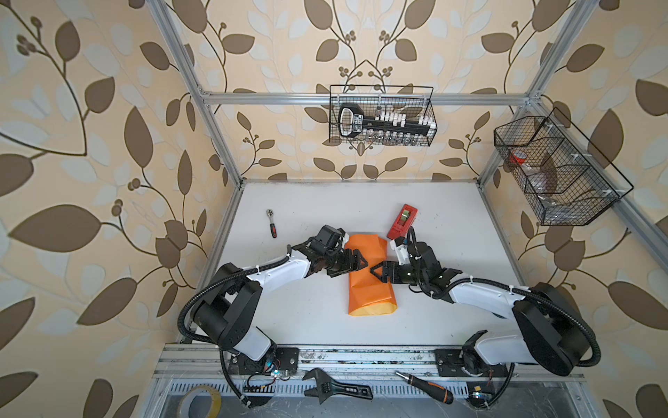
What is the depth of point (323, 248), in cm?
69.9
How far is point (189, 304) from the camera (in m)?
0.41
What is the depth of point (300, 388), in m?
0.72
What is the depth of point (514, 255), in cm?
103.0
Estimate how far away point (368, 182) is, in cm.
124.7
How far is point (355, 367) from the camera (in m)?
0.75
